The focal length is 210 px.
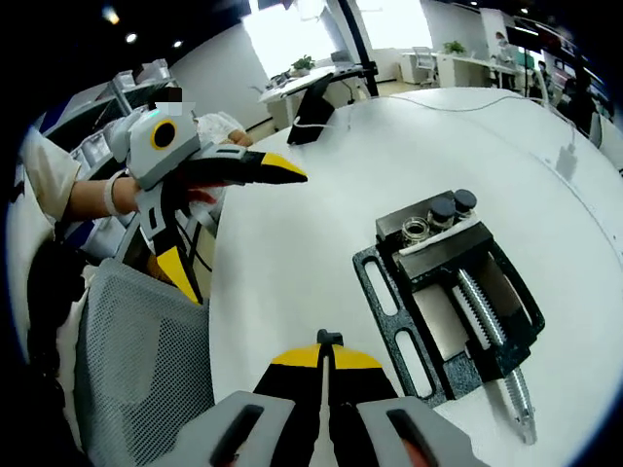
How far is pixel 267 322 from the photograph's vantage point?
0.617 feet

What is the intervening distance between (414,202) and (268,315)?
19.9cm

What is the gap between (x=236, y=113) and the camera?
3.272 metres

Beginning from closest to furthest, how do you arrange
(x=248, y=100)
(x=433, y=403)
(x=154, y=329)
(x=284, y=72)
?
(x=433, y=403) < (x=154, y=329) < (x=284, y=72) < (x=248, y=100)

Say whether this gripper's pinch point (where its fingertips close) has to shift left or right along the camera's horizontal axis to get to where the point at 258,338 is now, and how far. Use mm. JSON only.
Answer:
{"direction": "left", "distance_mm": 67}

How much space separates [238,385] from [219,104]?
14.999 ft

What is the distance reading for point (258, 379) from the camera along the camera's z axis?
0.507ft

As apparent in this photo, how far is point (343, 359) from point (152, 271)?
1.597m

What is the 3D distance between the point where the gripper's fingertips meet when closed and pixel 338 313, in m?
0.048

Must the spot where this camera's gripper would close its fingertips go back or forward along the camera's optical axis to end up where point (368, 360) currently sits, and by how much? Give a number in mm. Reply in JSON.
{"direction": "back", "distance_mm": 40}

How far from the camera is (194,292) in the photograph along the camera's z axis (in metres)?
0.122

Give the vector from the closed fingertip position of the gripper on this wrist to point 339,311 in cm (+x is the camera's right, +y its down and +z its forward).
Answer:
(1.0, -0.6, 4.7)

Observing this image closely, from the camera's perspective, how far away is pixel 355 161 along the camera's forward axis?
30.2cm

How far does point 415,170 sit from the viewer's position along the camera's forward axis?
0.812 feet

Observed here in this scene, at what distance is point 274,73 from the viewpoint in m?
2.715

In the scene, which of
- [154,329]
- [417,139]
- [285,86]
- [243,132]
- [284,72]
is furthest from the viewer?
[284,72]

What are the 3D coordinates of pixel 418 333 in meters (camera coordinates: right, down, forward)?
(0.071, 0.064, 0.133)

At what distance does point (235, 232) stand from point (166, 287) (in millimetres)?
134

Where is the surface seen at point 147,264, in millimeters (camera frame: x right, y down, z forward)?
(-1253, 120, 1081)

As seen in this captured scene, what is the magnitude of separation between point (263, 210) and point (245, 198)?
0.072 metres

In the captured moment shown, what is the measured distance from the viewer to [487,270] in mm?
119

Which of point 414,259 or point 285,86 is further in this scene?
point 285,86

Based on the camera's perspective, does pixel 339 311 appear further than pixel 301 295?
No

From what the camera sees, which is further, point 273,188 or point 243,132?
point 243,132

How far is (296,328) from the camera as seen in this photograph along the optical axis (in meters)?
0.176

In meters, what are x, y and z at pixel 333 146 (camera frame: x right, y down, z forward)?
(0.020, -0.191, 0.356)

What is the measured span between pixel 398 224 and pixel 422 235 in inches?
0.97
